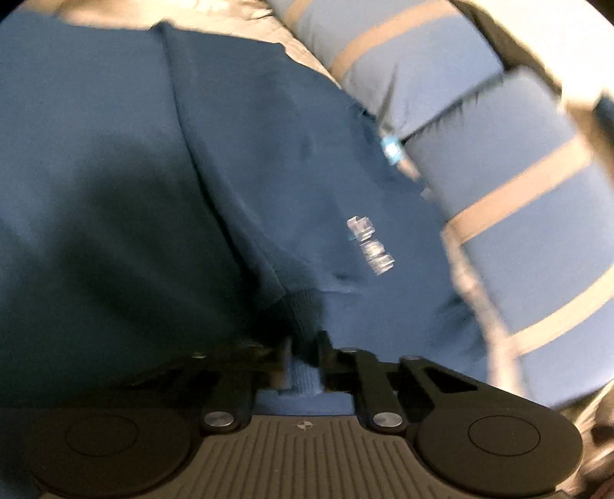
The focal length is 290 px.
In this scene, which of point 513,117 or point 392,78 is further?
point 392,78

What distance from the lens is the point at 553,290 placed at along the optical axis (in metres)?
0.30

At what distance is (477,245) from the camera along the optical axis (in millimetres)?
388

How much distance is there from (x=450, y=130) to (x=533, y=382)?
0.43m

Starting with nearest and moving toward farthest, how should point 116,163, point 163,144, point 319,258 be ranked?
point 116,163 < point 163,144 < point 319,258

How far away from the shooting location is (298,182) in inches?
9.57

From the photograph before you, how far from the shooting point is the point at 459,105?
0.38 meters

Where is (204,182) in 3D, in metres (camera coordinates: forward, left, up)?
(0.173, 0.066, 0.056)

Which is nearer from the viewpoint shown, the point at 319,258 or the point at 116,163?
the point at 116,163

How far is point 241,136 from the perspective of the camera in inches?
8.87

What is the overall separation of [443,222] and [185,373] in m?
0.45

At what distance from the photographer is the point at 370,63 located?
0.41 meters

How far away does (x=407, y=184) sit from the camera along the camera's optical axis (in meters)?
0.37

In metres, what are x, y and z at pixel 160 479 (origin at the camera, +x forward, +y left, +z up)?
(0.036, 0.026, -0.037)

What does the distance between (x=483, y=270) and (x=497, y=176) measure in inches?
5.74

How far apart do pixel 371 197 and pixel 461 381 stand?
273mm

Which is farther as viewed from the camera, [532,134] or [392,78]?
[392,78]

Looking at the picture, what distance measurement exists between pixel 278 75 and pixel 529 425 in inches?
15.45

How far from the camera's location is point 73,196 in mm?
115

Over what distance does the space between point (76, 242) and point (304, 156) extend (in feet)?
0.70

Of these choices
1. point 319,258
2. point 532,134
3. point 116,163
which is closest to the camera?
point 116,163

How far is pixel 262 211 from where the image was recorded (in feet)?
0.61

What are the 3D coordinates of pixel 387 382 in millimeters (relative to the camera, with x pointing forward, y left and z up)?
(73, -22, -31)
